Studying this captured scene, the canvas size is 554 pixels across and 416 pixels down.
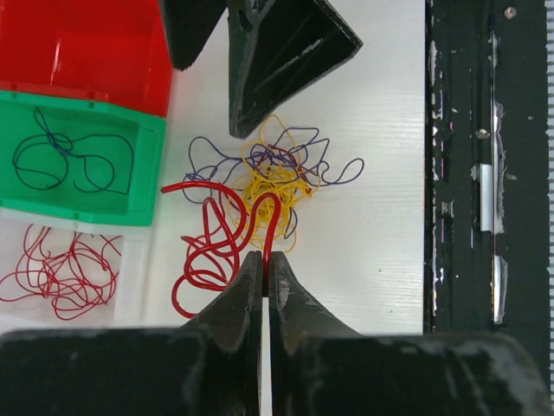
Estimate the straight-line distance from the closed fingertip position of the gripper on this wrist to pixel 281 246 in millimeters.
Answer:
275

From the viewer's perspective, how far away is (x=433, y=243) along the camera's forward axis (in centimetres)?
40.4

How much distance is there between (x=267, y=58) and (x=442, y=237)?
1.029 ft

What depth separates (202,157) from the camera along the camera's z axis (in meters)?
0.433

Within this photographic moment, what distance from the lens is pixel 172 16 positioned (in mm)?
201

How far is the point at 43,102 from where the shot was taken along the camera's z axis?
0.373 m

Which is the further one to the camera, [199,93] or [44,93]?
[199,93]

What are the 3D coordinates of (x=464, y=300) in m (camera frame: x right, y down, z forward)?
(0.199, 0.098, 0.397)

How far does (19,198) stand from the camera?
40.4 cm

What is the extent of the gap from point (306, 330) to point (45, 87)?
409 millimetres

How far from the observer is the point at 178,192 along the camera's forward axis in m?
0.438

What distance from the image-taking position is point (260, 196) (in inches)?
16.38

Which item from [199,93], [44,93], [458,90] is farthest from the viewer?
[199,93]

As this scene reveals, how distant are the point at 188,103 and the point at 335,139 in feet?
0.576

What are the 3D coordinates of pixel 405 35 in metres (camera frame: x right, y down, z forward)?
(0.138, -0.186, 0.403)

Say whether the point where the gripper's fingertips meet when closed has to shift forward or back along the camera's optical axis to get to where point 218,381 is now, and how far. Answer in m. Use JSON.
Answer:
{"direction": "back", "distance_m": 0.108}

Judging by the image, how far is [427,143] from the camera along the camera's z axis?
40.2 cm

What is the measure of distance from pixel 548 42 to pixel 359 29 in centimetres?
19.0

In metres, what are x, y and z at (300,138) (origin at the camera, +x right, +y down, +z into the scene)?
(0.026, -0.078, 0.418)

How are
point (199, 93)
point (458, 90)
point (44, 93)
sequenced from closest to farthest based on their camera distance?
point (44, 93) → point (458, 90) → point (199, 93)

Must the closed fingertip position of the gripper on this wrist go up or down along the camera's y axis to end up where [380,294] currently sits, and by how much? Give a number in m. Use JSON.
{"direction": "down", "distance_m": 0.075}

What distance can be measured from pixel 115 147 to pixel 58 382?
45.5 cm

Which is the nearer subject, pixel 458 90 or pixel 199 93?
pixel 458 90

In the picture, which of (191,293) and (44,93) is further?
(191,293)

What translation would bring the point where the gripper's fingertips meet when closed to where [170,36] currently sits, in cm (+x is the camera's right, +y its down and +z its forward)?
(-5.6, -11.6, 6.1)

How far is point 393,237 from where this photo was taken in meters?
0.408

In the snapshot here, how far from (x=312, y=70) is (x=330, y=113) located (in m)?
0.242
